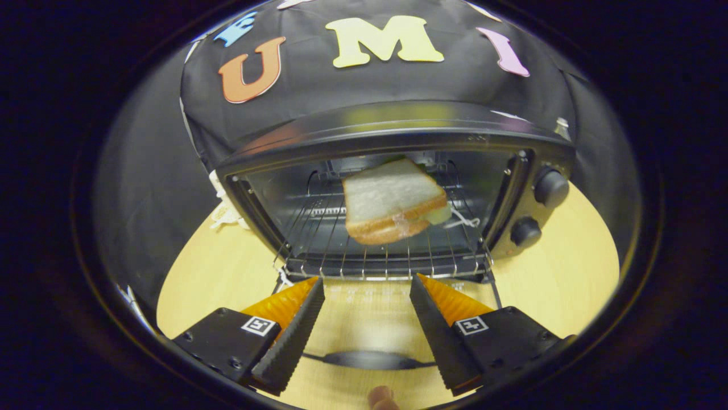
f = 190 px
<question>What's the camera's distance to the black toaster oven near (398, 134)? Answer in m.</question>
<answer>0.099</answer>
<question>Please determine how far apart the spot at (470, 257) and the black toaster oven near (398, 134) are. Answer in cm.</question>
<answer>17.0</answer>
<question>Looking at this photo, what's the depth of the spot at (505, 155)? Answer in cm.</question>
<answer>11.1</answer>
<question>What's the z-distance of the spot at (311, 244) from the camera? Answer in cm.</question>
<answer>24.2</answer>
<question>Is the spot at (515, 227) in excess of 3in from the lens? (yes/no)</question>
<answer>Yes.</answer>
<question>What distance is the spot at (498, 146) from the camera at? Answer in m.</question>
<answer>0.092</answer>
